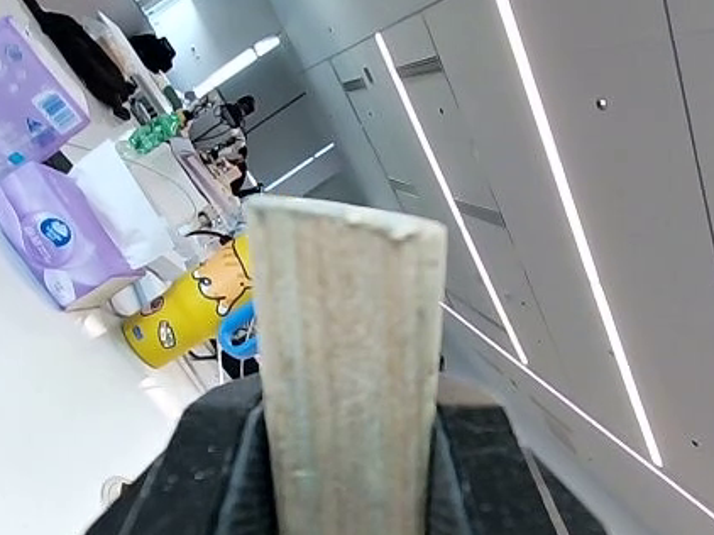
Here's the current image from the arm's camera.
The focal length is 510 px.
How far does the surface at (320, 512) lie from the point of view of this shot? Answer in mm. 71
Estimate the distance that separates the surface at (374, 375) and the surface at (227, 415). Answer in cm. 2.3
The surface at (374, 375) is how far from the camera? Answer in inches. 2.6
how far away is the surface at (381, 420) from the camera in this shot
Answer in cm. 6.8
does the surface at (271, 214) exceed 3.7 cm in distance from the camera yes
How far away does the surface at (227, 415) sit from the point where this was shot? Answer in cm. 7.3
